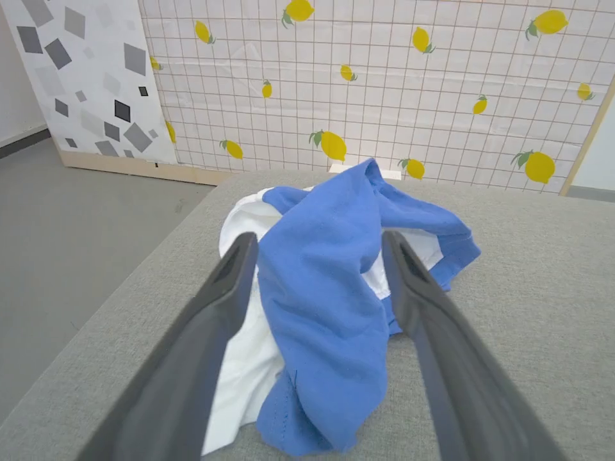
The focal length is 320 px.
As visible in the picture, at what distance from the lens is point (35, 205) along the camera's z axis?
112.7 cm

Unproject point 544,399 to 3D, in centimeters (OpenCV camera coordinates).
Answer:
(15.9, 11.4, 20.8)

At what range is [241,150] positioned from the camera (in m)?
1.06

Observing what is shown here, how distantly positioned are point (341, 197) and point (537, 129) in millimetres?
864

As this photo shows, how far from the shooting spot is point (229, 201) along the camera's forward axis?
0.43 meters

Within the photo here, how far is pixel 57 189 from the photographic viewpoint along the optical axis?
121.4 cm

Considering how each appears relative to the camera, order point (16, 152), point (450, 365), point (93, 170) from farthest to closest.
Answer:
point (16, 152)
point (93, 170)
point (450, 365)

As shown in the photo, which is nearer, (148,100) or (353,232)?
(353,232)

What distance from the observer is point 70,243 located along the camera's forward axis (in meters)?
0.95

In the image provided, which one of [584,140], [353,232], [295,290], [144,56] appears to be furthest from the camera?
[144,56]

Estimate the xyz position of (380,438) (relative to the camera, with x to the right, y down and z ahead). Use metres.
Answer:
(0.045, 0.129, 0.196)

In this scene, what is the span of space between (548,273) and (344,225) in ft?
0.73

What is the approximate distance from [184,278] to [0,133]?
1.74m

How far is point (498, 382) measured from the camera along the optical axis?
0.07 m

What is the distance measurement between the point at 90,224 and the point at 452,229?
3.749ft

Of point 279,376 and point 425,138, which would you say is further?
point 425,138

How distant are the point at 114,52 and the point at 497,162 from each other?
47.62 inches

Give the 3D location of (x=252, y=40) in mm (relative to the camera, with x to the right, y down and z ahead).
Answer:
(-153, -528, 843)

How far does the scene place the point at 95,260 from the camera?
2.939ft

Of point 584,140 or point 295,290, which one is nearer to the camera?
point 295,290

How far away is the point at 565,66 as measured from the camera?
2.358 feet

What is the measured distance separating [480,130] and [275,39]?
617 mm

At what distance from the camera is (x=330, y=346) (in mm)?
192
